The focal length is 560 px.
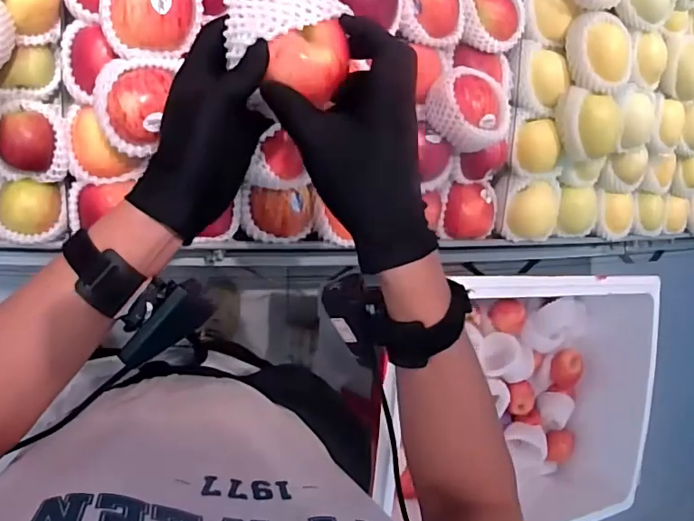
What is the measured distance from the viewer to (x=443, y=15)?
0.580m

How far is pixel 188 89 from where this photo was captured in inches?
13.16

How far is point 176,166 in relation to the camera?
0.326m

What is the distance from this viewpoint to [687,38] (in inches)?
26.35

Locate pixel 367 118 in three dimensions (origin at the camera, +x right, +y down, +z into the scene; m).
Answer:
(0.014, -0.087, 0.341)

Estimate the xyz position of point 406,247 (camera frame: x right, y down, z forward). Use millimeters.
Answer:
(39, -8, 366)

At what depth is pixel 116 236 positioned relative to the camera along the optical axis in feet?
1.065

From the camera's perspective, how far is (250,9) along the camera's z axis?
0.338 meters

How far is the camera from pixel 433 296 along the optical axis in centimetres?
37.6

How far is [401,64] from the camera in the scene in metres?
0.350

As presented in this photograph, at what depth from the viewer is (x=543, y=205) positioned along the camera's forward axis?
2.341 feet
